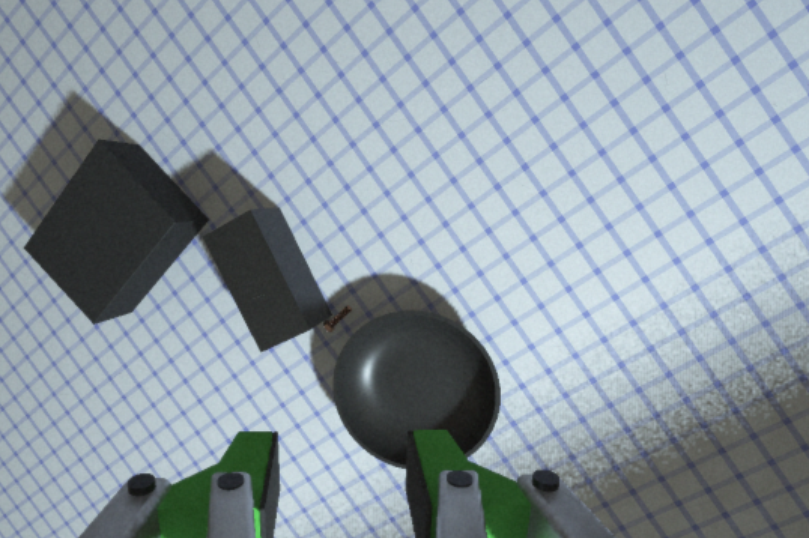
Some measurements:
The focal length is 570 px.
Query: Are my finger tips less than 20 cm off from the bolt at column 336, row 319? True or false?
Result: false
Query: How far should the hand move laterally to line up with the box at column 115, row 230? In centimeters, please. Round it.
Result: left by 15 cm
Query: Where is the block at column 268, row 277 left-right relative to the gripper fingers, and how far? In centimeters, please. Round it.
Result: left by 4 cm
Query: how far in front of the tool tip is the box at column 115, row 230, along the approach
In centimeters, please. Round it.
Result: roughly 28 cm
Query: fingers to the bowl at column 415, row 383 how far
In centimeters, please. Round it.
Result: roughly 27 cm
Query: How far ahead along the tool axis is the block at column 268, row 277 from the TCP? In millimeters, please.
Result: roughly 242 mm
